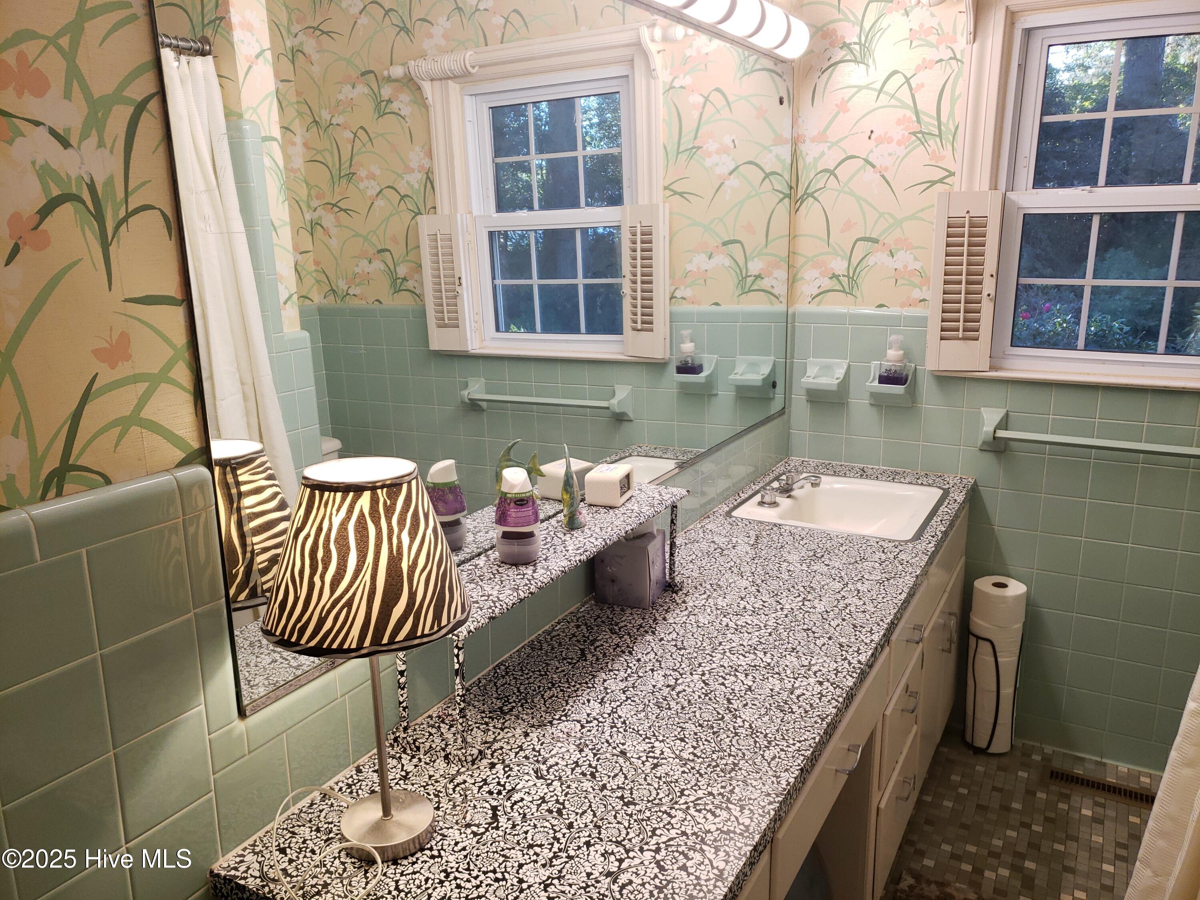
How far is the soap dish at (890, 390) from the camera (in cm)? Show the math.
Endpoints: (865, 385), (914, 384)
Actual size ~ 14.2 cm
Size in pixels = sqrt((914 - 865)**2 + (385 - 384)**2) = 49 px
Focal length ~ 900 px
Distance from the camera = focal length * actual size / size in pixels = 900 * 14.2 / 49 = 260.8 cm
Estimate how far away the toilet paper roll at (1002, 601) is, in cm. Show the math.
Endpoints: (972, 601), (1026, 601)
Actual size ~ 15.0 cm
Size in pixels = 1026 - 972 = 54 px
Distance from the camera = focal length * actual size / size in pixels = 900 * 15.0 / 54 = 250.0 cm
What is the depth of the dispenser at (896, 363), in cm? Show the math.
Endpoints: (899, 334), (892, 385)
Actual size ~ 14.5 cm
Size in pixels = sqrt((899 - 892)**2 + (385 - 334)**2) = 51 px
Distance from the camera = focal length * actual size / size in pixels = 900 * 14.5 / 51 = 255.9 cm
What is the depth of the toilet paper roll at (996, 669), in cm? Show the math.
Endpoints: (987, 640), (987, 694)
Actual size ~ 15.6 cm
Size in pixels = 694 - 640 = 54 px
Distance from the camera = focal length * actual size / size in pixels = 900 * 15.6 / 54 = 260.0 cm
